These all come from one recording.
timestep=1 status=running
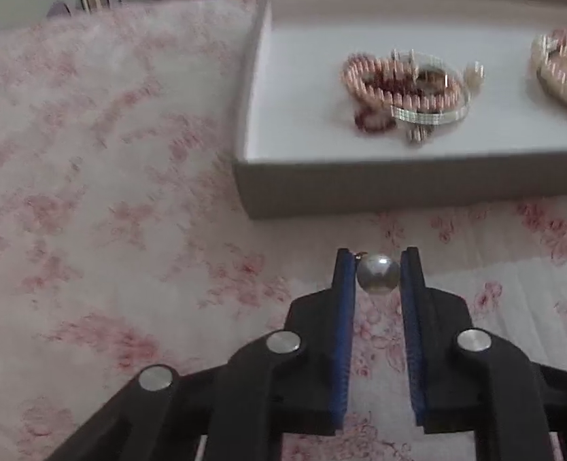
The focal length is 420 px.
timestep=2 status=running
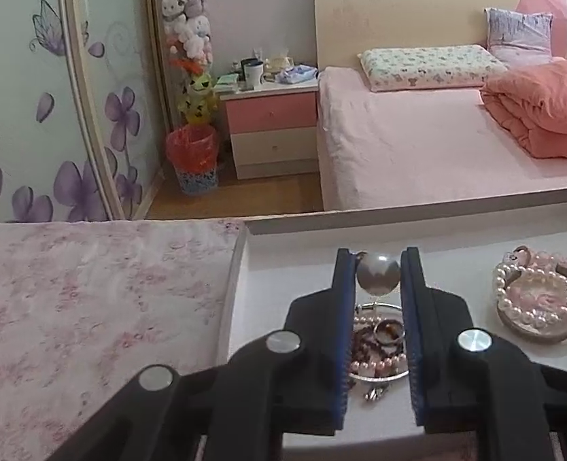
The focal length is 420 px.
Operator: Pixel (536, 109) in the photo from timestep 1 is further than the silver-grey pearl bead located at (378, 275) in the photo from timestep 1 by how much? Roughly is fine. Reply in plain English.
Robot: About 9 centimetres further away.
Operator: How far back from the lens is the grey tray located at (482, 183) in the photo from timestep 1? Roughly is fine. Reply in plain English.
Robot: 17 centimetres from the camera.
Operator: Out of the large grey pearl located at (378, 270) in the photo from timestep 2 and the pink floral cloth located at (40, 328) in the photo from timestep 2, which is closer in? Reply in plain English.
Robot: That would be the large grey pearl.
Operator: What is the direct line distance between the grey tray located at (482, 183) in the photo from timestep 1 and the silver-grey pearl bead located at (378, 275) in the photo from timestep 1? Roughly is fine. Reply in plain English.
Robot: Roughly 8 centimetres in a straight line.
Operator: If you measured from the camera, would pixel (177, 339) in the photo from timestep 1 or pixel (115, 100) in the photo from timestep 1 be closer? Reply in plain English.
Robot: That's pixel (177, 339) in the photo from timestep 1.
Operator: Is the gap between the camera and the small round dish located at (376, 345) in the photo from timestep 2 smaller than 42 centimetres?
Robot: Yep.
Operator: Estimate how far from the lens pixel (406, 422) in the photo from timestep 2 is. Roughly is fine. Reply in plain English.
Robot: Approximately 22 centimetres.
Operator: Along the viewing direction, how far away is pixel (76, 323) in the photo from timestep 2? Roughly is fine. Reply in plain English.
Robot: 32 centimetres.
